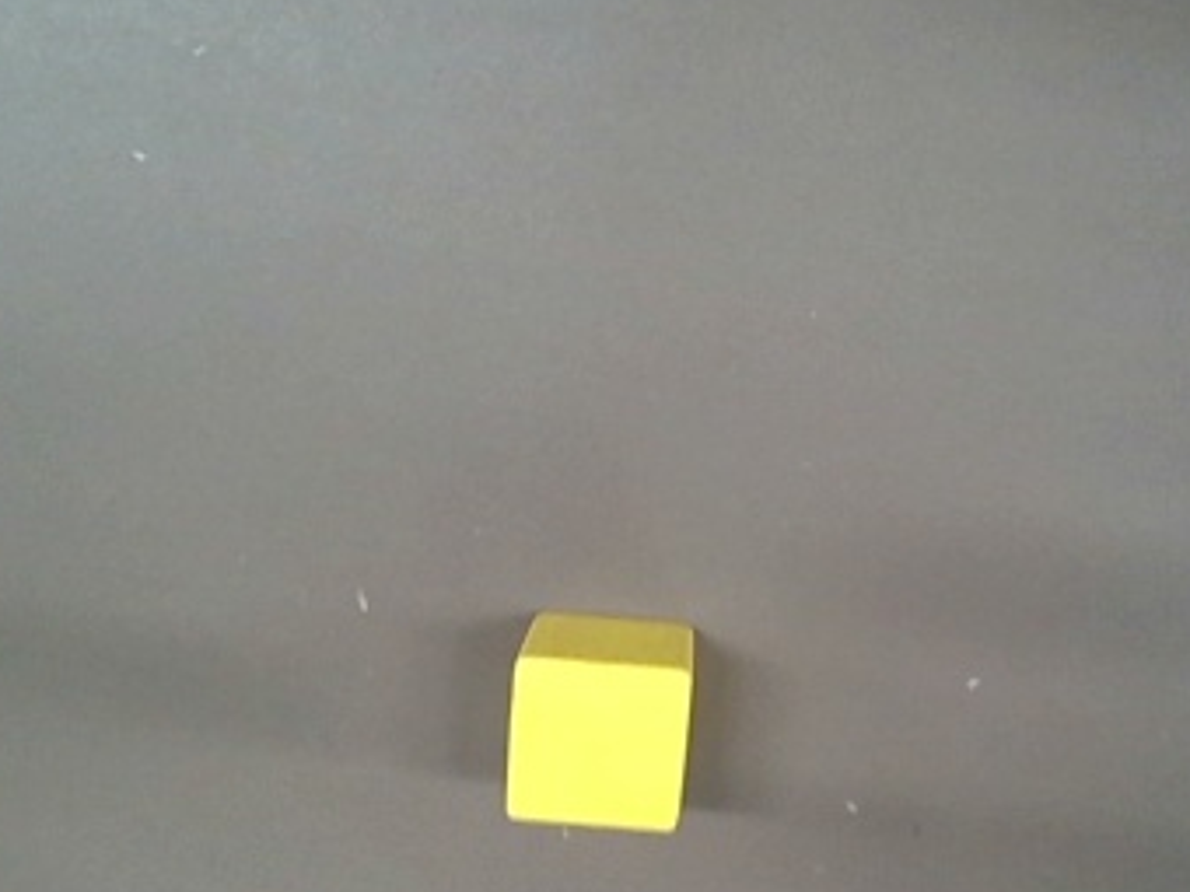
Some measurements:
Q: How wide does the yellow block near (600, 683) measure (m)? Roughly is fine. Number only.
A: 0.05
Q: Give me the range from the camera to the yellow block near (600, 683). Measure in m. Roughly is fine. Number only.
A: 0.38
